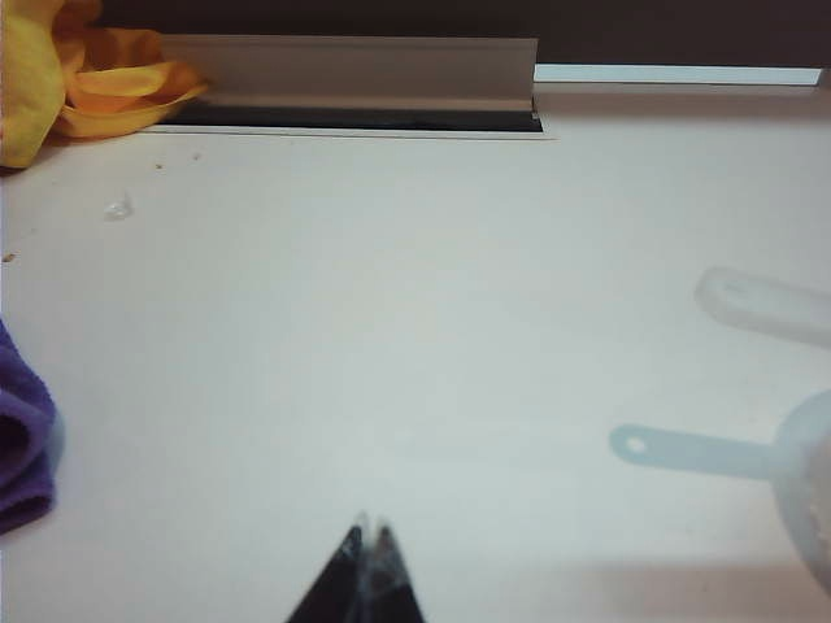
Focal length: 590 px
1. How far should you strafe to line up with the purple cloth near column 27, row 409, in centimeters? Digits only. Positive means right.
-15.1
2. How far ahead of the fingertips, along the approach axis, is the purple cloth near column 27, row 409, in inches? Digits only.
4.8
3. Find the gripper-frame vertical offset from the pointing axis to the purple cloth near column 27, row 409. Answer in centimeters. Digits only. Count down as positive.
6.9
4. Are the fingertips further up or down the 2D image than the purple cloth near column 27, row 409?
down
